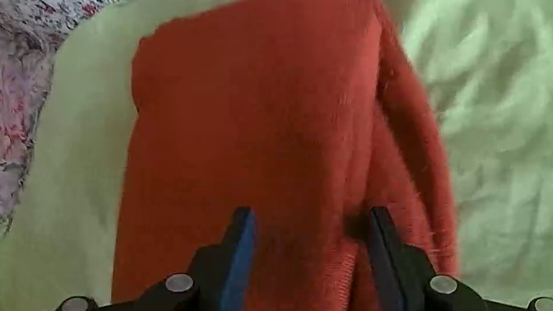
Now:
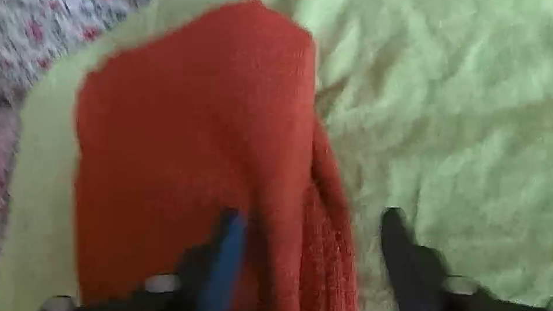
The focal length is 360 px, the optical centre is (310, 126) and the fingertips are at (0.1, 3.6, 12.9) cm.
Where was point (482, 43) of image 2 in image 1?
out of view
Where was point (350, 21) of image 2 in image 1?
[478, 16]
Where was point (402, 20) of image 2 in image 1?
[532, 28]
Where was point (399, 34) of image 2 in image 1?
[528, 41]
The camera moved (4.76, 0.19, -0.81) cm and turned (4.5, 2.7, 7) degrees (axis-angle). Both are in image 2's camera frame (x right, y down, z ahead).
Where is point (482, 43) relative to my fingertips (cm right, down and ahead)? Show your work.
In image 1: out of view, so can't triangulate
Estimated depth ≈ 13.2 cm
Right of the camera ≈ 7.0 cm
Down from the camera ≈ -3.4 cm
Offset = (right, down, depth) − fingertips = (7.0, -3.4, 13.2) − (0.1, 3.6, 12.9) = (6.9, -7.0, 0.3) cm
Is that point where the fingertips would close? no
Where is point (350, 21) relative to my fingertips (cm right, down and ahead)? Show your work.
In image 1: (478, 16)
Lens distortion: too large to triangulate
Estimated depth ≈ 16.9 cm
Right of the camera ≈ 2.0 cm
Down from the camera ≈ -5.1 cm
Offset = (right, down, depth) − fingertips = (2.0, -5.1, 16.9) − (0.1, 3.6, 12.9) = (1.9, -8.7, 4.0) cm
Is that point where the fingertips would close? no
